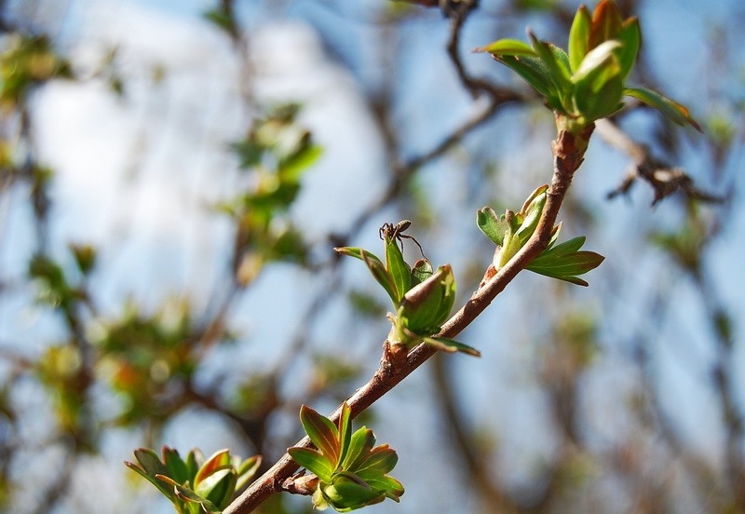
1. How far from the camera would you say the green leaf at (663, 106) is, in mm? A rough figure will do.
214
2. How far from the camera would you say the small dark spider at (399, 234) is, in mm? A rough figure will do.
238
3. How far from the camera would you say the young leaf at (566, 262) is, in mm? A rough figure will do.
228
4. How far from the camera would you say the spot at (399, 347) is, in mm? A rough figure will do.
221
